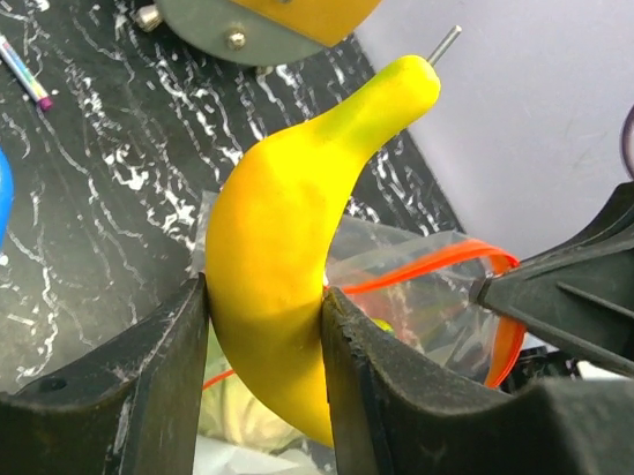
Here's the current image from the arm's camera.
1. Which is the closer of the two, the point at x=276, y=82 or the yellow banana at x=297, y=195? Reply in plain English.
That's the yellow banana at x=297, y=195.
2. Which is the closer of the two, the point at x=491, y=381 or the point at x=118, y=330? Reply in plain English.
That's the point at x=491, y=381.
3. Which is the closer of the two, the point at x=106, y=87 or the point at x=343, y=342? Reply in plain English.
That's the point at x=343, y=342.
